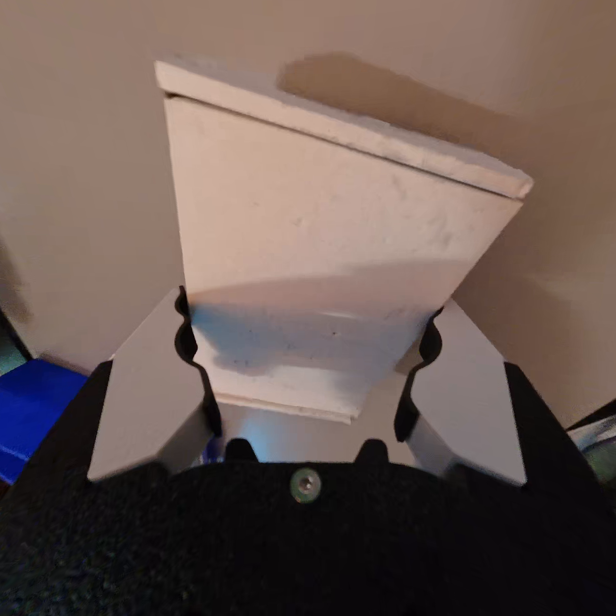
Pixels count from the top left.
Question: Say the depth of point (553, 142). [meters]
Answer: Its depth is about 0.113 m.

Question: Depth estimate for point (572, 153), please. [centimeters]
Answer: 11.3 cm or so.

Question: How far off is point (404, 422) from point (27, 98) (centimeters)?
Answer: Roughly 27.5 cm in a straight line.

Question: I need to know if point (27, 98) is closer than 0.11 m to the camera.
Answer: no

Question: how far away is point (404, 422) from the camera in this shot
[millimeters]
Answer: Roughly 73 mm from the viewpoint.

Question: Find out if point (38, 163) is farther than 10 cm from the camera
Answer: yes

